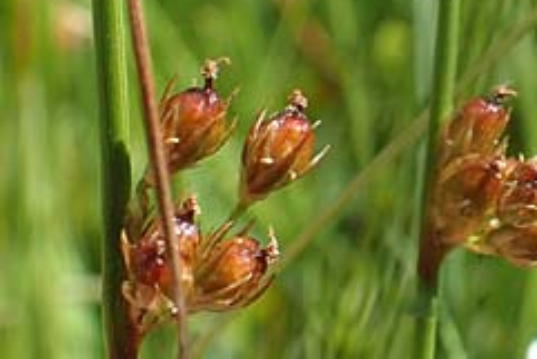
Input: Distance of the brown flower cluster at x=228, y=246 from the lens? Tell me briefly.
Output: About 4.0 inches.
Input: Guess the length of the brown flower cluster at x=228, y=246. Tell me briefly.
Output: 0.4 inches.
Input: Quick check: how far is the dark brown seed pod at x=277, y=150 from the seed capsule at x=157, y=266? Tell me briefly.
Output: I get 0.3 inches.
